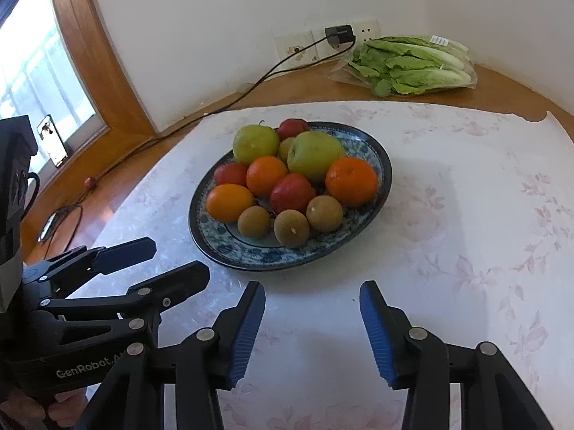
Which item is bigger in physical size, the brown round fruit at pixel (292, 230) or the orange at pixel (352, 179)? The orange.
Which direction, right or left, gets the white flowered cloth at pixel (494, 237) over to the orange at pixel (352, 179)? Left.
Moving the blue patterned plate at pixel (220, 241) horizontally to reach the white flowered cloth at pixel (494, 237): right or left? Right.
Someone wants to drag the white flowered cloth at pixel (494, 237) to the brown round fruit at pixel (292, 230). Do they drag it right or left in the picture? Left.
